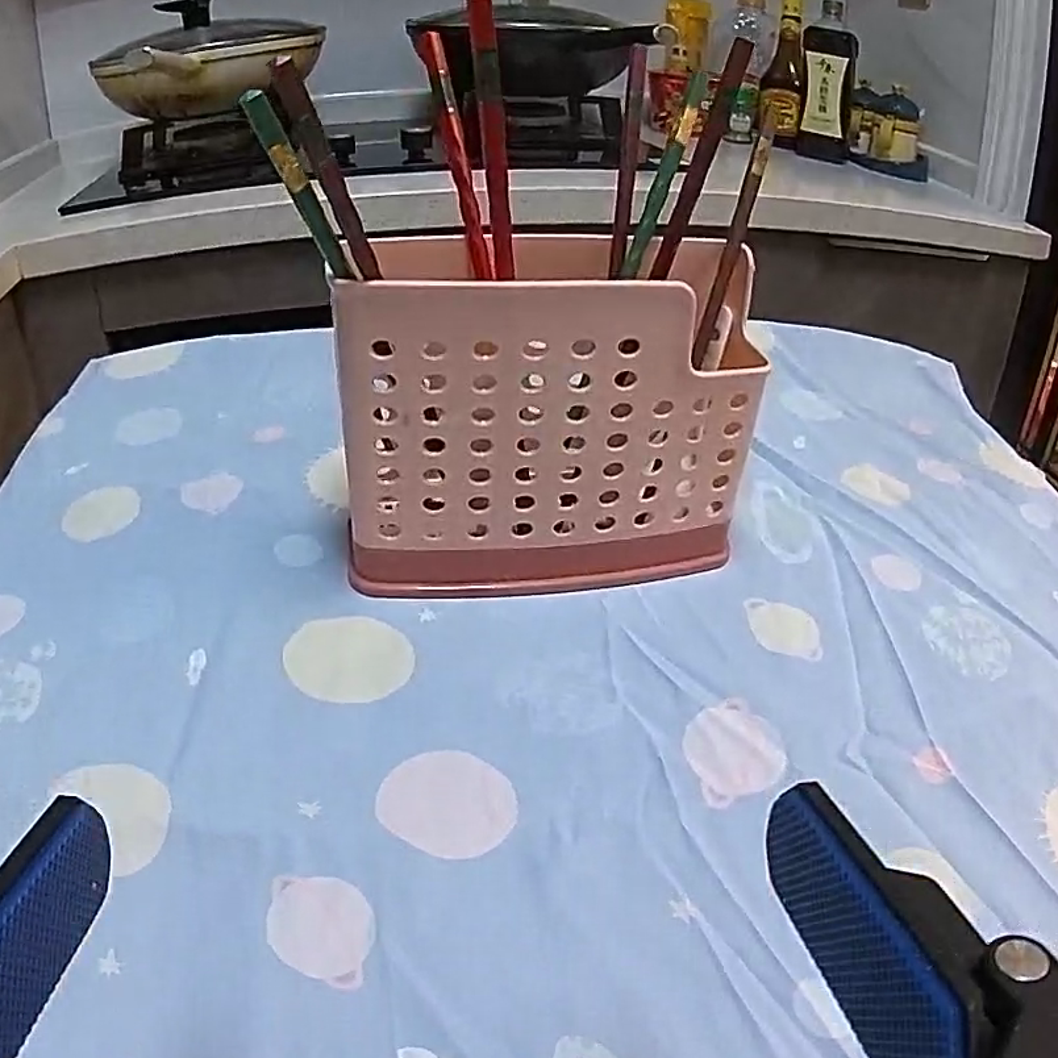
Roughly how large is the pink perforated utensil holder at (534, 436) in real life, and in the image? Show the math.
Real size ≈ 15.8 cm
Opposite edges: (548, 236), (555, 590)
Size in the image = √((555 − 548)² + (590 − 236)²) = 354 px
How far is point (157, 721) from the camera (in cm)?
30.2
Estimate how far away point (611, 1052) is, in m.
0.20
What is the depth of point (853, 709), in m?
0.30
